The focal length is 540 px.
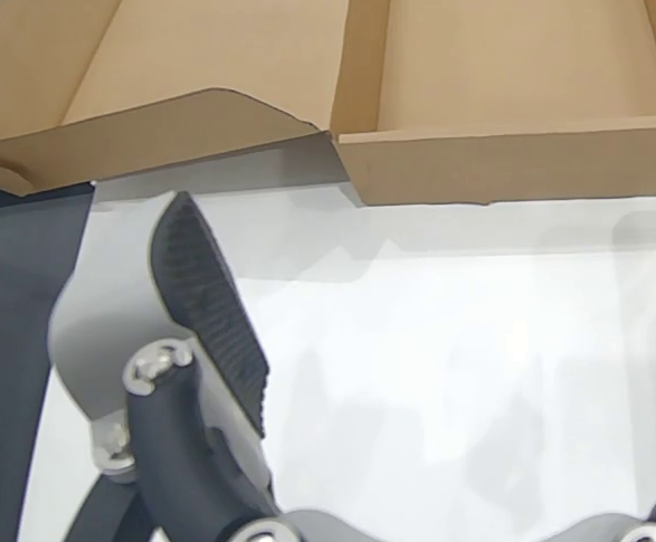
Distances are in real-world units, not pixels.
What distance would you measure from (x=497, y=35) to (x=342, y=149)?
17.3 centimetres

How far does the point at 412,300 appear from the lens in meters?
0.297

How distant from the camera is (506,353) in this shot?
0.272 m

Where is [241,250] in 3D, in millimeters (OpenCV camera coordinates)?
(-51, -13, 338)

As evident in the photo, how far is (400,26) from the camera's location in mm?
380

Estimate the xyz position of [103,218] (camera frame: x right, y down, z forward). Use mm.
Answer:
(-144, -35, 371)

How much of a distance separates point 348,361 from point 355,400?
0.068 feet

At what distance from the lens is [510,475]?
0.820 feet

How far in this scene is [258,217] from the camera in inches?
13.55

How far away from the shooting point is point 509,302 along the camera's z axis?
282mm

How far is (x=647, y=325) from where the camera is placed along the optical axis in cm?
25.9

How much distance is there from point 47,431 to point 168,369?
270 millimetres

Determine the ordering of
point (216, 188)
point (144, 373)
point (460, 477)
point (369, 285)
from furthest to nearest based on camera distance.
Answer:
point (216, 188) → point (369, 285) → point (460, 477) → point (144, 373)

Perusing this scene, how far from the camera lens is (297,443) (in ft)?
0.925

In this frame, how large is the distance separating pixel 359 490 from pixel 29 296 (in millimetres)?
253

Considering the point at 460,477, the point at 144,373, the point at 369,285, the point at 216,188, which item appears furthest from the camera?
the point at 216,188

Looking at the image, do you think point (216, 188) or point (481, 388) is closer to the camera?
point (481, 388)

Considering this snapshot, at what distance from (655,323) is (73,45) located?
0.425m

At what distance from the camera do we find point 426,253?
0.307 m

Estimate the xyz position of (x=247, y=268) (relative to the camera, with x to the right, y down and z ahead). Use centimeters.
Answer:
(-4.7, -0.2, 33.1)

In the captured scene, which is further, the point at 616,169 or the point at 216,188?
the point at 216,188

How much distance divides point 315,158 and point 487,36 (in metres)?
0.155

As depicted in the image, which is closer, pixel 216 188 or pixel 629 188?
pixel 629 188
